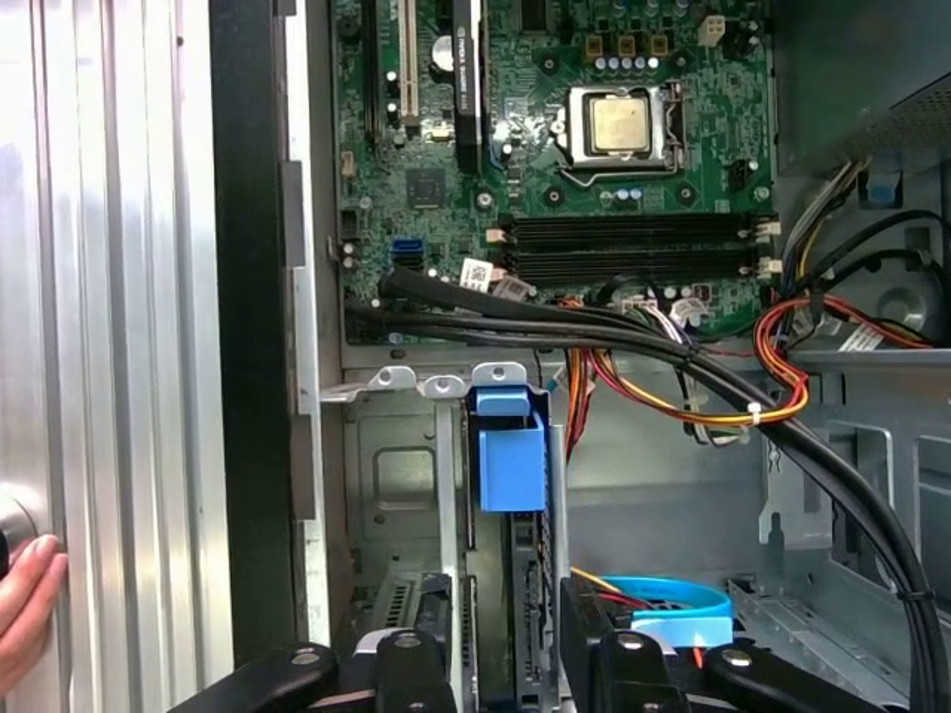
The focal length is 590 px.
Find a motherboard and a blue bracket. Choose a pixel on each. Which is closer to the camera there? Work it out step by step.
Motherboard: pixel (543, 149), depth ≈ 32.9 cm
Blue bracket: pixel (513, 453), depth ≈ 18.8 cm
Depths: 18.8 < 32.9
Closer to the camera: blue bracket
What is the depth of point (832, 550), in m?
0.299
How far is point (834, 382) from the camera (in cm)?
28.6
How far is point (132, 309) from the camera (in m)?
0.341
